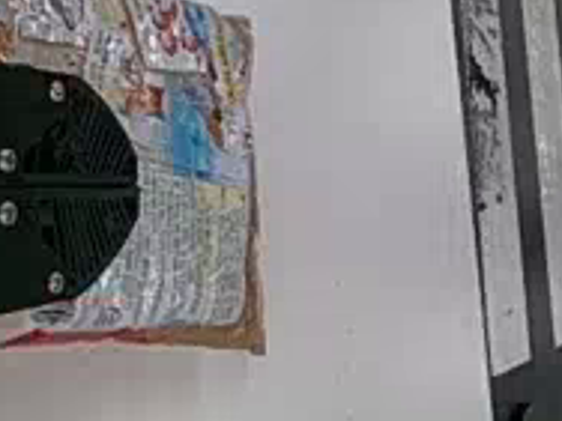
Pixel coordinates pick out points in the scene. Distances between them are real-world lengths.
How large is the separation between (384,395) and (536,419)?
99.17 inches

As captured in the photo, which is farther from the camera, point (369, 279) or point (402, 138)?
point (402, 138)

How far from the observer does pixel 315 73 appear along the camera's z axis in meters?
0.428

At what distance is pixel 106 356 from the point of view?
0.964 ft

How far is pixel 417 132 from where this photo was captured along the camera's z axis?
1.721 ft

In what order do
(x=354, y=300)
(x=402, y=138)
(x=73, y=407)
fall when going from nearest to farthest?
(x=73, y=407) → (x=354, y=300) → (x=402, y=138)

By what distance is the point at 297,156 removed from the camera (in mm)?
407

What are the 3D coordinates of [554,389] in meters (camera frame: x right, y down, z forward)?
(1.232, 0.808, 2.849)

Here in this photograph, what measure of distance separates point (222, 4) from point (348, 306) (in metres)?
0.206

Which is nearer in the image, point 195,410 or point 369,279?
point 195,410

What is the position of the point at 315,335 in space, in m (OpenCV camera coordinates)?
(0.022, 0.077, 0.402)

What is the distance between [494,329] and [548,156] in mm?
1123

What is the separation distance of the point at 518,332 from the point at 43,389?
2.583 meters

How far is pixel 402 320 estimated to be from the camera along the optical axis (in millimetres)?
480

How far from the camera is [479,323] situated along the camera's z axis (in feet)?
1.894

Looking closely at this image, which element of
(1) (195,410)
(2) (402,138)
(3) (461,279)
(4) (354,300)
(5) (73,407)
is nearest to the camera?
(5) (73,407)

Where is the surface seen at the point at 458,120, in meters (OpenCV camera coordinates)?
(0.166, -0.083, 0.588)

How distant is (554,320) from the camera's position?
2.940 metres

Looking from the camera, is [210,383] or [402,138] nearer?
[210,383]

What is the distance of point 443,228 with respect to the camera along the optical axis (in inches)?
21.44

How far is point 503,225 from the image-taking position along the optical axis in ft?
8.493

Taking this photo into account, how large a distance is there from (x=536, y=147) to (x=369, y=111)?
9.098ft

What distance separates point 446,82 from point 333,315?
27.1cm
